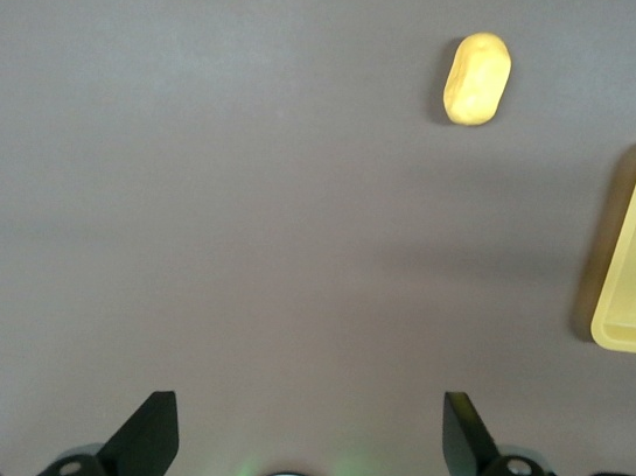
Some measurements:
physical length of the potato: 92 millimeters
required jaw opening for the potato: 62 millimeters
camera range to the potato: 458 millimeters
